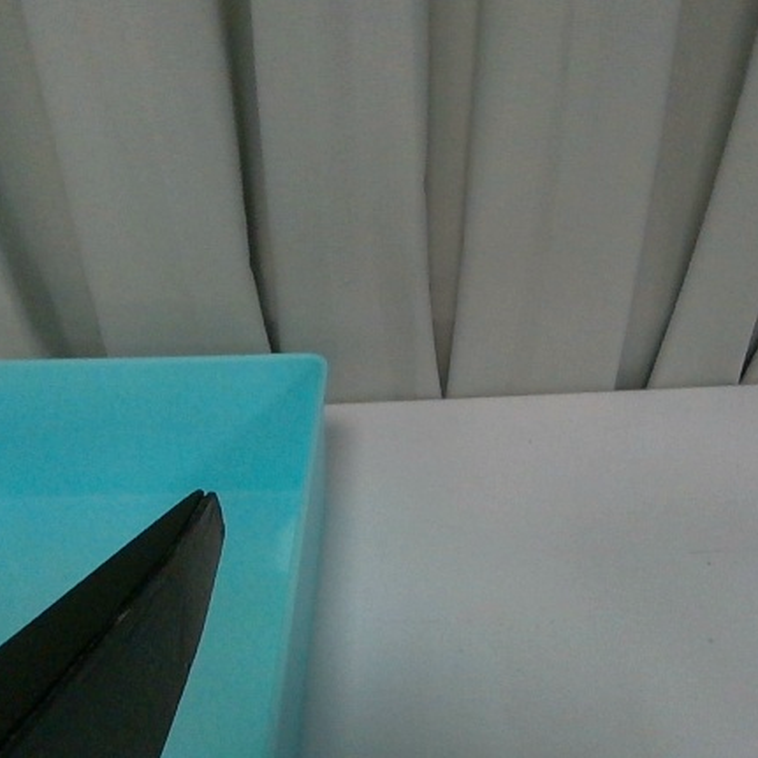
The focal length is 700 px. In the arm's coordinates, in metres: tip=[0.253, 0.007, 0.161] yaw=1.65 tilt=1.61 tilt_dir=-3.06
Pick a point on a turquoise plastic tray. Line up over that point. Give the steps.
Turquoise plastic tray: pixel (13, 472)
Going straight down, the gripper lands: below the picture
Offset right in the picture ≈ -0.266 m
Offset up in the picture ≈ 0.276 m
Picture right, in the arm's axes = (cos(yaw), sin(yaw)) = (cos(1.65), sin(1.65)) = (-0.079, 0.997)
Picture up, in the arm's axes = (-sin(yaw), cos(yaw)) = (-0.997, -0.079)
Move = offset right · picture right + offset up · picture up = -0.266 · (-0.079, 0.997) + 0.276 · (-0.997, -0.079) = (-0.254, -0.287) m
New position = tip + move = (0.253, 0.007) + (-0.254, -0.287) = (-0.001, -0.280) m
Distance to move = √((-0.254)² + (-0.287)²) = 0.383 m
Lined up already (within 0.02 m)? 0.383 ≥ 0.02, so no
